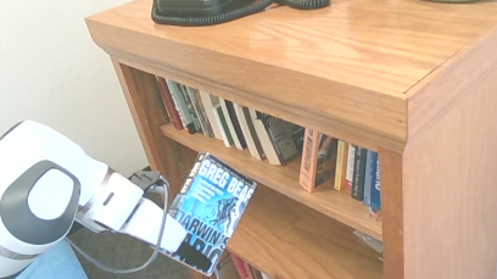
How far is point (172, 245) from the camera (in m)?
0.651
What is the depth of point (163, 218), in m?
0.648
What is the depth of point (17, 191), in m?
0.564
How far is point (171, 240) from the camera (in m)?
0.650
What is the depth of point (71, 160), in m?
0.635
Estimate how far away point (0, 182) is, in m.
0.577
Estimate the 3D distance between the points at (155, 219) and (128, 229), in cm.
3.6
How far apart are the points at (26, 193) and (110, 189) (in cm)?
11.7
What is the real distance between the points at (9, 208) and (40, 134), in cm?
11.1
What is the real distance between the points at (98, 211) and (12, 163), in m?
0.120
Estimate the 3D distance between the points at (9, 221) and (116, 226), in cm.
12.3
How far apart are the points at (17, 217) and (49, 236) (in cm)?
4.3
